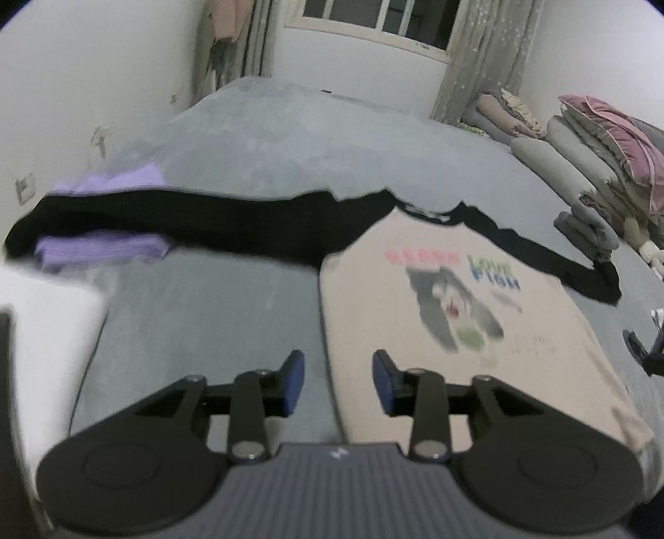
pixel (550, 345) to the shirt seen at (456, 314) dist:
13.2 centimeters
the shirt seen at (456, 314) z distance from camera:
30.4 centimeters
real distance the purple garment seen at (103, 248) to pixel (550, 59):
300.0 centimeters
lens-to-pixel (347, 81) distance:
210.4 centimeters
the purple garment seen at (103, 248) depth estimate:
24.0 centimeters
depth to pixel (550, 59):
157.2 centimeters
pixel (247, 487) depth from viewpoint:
4.6 centimeters
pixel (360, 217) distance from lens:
40.0 centimeters
